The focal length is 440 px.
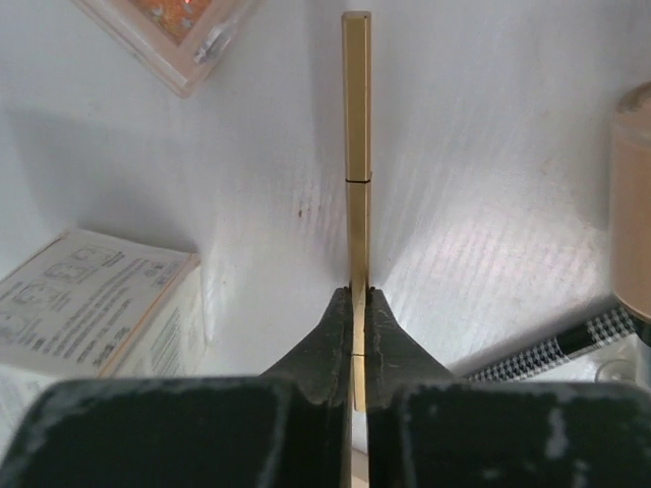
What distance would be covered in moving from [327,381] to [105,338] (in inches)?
3.20

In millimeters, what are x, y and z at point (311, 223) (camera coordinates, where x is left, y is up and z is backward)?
(4, 7, -145)

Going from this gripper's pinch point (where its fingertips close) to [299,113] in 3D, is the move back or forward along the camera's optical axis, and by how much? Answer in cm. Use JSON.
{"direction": "back", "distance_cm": 2.6}

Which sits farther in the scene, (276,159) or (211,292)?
(211,292)

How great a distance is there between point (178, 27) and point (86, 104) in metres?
0.042

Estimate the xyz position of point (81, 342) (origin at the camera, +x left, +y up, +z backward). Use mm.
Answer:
(66, -27, -125)

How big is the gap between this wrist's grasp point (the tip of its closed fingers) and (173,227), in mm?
70

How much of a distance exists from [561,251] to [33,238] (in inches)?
7.51

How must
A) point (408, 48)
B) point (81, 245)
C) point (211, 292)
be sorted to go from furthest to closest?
point (211, 292)
point (81, 245)
point (408, 48)

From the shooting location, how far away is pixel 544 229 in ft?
0.423

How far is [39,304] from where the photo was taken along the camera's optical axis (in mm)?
132

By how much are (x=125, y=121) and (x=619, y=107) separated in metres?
0.134

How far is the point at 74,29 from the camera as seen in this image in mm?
123

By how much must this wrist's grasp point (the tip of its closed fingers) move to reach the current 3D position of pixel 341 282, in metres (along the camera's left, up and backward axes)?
(0.006, 0.004, -0.010)

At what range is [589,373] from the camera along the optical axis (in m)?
0.160

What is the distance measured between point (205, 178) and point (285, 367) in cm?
8.0

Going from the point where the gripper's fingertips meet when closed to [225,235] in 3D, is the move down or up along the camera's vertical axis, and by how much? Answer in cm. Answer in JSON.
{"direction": "up", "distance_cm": 2.1}

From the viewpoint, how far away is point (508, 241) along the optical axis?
134mm

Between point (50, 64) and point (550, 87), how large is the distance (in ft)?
0.449

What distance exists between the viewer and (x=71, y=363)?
0.120m

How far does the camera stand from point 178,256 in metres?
0.158

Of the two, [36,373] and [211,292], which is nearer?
[36,373]

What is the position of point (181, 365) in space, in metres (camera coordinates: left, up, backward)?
(0.054, -0.046, -0.171)

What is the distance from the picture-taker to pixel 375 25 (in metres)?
0.106

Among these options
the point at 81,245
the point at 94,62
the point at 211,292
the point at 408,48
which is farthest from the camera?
the point at 211,292

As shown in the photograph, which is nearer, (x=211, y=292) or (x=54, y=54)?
(x=54, y=54)

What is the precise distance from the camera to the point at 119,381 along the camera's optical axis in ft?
0.119
